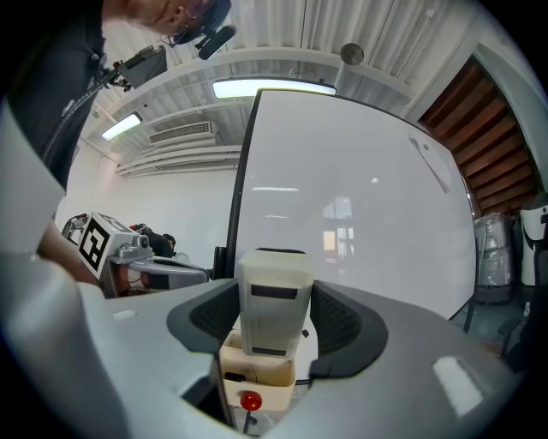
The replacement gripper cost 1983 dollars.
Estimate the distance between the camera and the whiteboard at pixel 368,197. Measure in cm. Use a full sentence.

The camera sees the whiteboard at pixel 368,197 at a depth of 27.5 centimeters.

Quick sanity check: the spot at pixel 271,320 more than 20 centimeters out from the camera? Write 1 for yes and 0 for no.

0

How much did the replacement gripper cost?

1983 dollars

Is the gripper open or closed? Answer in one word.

Closed

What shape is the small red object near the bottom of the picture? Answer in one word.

Round

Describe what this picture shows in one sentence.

A gripper holds a pale, box-like object with dark bands in front of a large white board, in a room with a corrugated ceiling and bright lights, while a person leans in at the upper left.

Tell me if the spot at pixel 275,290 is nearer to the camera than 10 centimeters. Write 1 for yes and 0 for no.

1

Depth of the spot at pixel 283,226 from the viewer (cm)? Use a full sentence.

The spot at pixel 283,226 appears at a camera distance of 25.9 centimeters.

